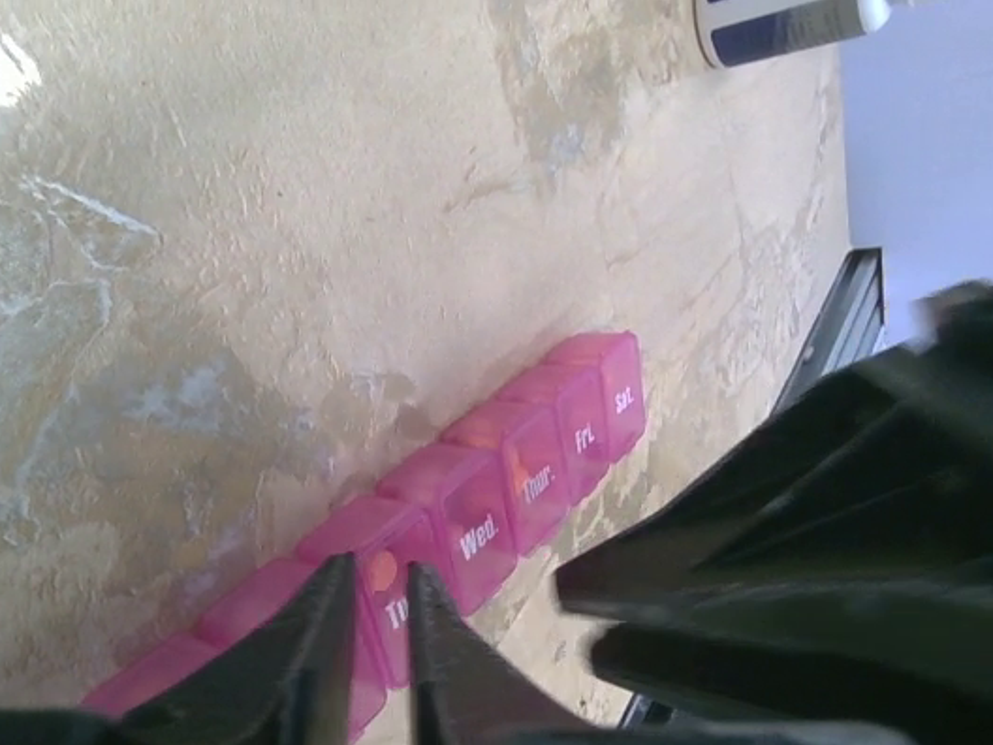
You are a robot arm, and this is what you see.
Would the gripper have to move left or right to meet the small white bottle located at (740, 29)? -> Right
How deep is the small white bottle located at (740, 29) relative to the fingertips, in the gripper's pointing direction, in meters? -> Around 0.255m
